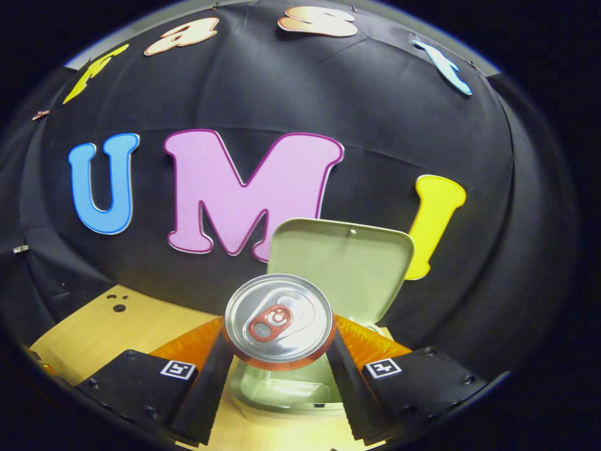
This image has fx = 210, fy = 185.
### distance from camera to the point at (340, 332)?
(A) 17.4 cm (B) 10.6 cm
B

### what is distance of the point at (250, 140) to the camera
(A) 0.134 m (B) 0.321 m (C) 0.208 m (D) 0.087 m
B

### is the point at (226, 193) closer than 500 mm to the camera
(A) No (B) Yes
B

